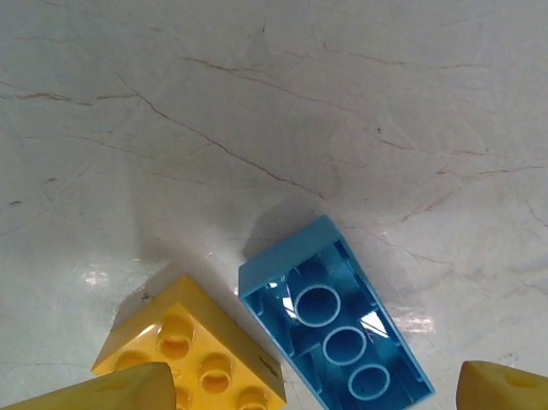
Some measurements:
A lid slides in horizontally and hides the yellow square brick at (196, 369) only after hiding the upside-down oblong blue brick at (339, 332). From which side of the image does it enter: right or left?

right

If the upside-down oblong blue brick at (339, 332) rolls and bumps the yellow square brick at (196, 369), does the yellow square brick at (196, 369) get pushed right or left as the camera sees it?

left

